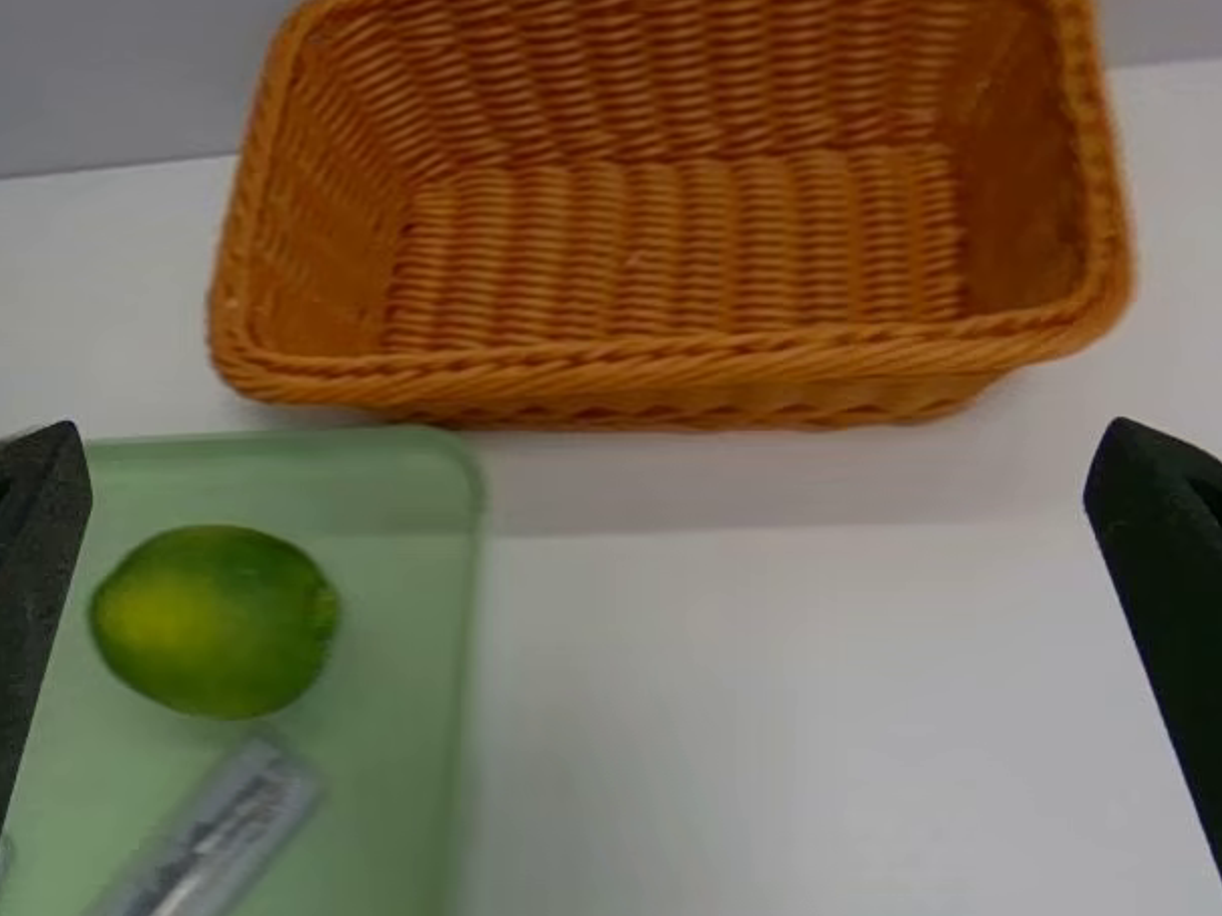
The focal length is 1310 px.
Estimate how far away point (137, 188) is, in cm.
61.3
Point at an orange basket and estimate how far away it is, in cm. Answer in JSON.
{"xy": [671, 186], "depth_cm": 53.6}
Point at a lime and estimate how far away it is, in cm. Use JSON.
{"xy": [214, 604], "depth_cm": 41.8}
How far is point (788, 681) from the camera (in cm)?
42.9
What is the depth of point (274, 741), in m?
0.46
